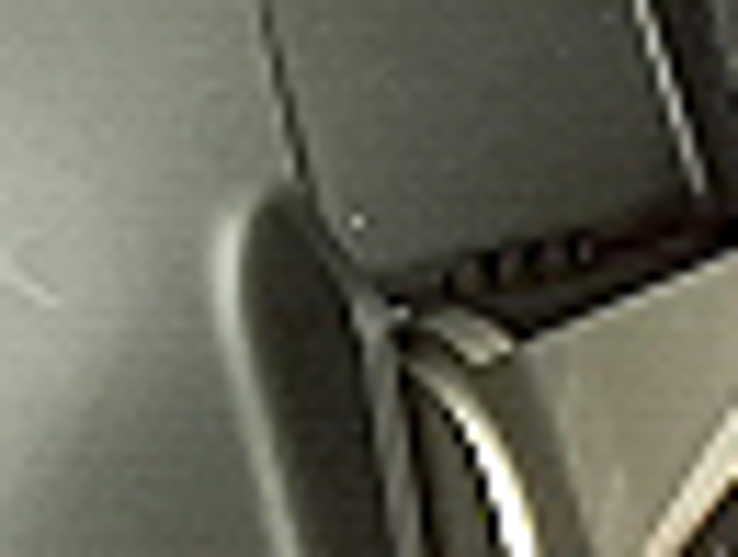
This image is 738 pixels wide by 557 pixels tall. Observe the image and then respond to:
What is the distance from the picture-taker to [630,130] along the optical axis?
465mm

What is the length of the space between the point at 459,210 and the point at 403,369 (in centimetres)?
11.5

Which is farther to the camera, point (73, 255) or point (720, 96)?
point (720, 96)

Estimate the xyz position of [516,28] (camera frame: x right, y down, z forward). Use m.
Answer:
(0.060, -0.105, 0.457)

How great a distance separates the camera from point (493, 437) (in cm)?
30.8

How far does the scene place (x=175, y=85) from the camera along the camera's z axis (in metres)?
0.358

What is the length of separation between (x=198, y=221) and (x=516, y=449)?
0.134 m

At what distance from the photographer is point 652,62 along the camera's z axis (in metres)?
0.474

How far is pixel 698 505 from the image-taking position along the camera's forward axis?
267 millimetres

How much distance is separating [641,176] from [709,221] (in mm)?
35

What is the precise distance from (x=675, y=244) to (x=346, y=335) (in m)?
0.182

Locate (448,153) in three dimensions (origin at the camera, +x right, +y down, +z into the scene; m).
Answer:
(0.031, -0.051, 0.435)

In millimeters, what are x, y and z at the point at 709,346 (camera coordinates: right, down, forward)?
(80, 17, 258)

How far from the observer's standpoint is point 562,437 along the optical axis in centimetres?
29.3

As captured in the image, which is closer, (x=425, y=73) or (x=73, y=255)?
(x=73, y=255)

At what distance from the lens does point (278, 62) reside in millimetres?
374

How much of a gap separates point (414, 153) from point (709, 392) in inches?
7.84

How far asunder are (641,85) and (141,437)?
0.884 ft

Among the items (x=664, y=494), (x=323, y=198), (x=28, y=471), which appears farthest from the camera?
(x=323, y=198)

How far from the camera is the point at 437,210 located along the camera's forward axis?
1.408 feet

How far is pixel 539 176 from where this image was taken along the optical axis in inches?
17.60

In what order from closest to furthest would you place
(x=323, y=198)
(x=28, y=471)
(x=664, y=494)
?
1. (x=664, y=494)
2. (x=28, y=471)
3. (x=323, y=198)

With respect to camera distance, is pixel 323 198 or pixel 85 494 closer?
pixel 85 494
